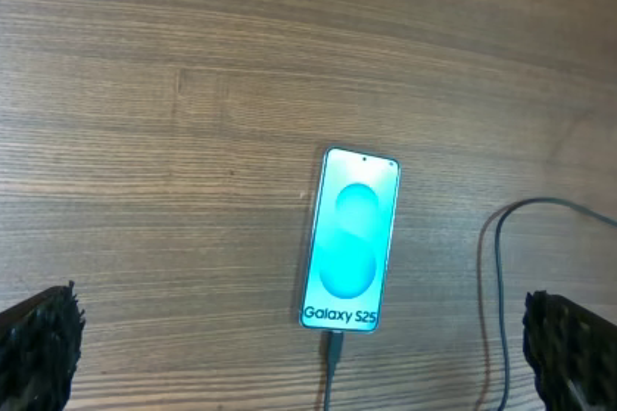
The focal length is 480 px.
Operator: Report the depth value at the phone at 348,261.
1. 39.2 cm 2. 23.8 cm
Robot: 1
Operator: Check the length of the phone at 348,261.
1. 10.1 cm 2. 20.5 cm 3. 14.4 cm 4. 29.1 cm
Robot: 3
